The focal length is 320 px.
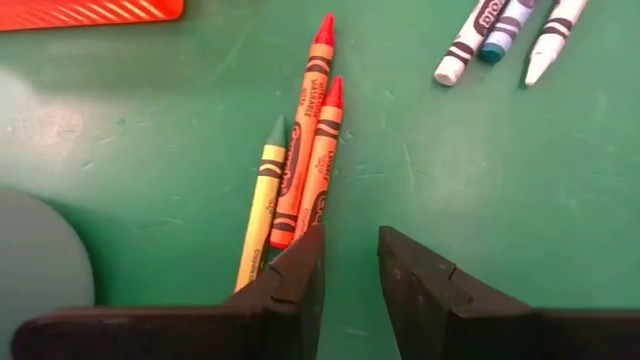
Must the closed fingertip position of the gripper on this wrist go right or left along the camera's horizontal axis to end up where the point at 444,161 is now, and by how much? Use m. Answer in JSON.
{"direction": "right", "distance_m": 0.035}

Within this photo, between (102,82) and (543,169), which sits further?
(102,82)

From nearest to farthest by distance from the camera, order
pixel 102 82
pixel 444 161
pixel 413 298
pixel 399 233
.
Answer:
pixel 413 298, pixel 399 233, pixel 444 161, pixel 102 82

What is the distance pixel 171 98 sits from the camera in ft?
0.45

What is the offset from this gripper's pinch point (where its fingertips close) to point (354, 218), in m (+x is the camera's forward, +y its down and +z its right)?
(0.013, -0.006, 0.002)

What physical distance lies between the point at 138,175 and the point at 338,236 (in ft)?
0.29

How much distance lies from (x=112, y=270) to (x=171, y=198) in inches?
1.54

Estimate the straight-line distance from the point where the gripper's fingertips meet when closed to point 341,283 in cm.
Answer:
2.2

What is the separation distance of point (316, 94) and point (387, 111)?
2.8 cm

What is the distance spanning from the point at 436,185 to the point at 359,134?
0.03m

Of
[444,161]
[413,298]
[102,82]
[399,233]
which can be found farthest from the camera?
[102,82]

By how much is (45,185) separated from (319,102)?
0.13 meters

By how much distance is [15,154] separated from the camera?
0.476ft

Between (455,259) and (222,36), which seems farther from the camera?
(222,36)

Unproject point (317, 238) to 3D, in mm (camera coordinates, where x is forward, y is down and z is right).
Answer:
(93, 16, -2)

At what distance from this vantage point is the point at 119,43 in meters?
0.14

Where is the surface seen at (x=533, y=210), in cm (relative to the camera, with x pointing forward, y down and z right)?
(11.4, 1.0, 7.5)

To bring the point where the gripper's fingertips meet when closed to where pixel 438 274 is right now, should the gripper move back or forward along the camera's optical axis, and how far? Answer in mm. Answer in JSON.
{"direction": "back", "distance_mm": 39}

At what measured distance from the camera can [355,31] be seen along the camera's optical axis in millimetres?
129

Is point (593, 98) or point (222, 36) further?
point (222, 36)

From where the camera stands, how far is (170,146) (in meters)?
0.14

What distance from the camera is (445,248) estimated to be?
4.61 inches

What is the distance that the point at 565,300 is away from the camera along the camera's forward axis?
0.11m

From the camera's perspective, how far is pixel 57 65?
0.15 m

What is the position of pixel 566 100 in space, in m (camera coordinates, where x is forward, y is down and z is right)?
(0.116, -0.030, 0.088)

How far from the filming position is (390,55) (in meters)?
0.13

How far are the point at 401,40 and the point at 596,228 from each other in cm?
9.7
